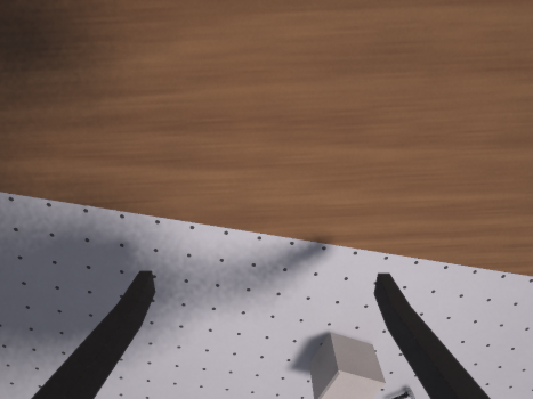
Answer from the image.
Estimate how far the block sits to the left or right of the gripper tips. Reply in plain English. To line the gripper up with the block, it needs to move 0.040 m to the right.
Which way to the bolt from the tool tip, left or right? Reply in plain English. With the gripper as reference, the bolt sits to the right.
what sideways move puts the gripper in line with pixel (333, 241)? Reply in plain English. The lateral shift required before the jaws line up with pixel (333, 241) is 0.033 m to the right.
In the wrist image, what vertical offset does the block have from the end effector's pointing axis? Reply in plain English. To bring the jaws onto the block vertically in the wrist view, the gripper should travel 0.066 m down.
What direction, left or right, puts the gripper in line with pixel (16, 257)? Reply in plain English. With respect to the fingers, pixel (16, 257) is located on the left.
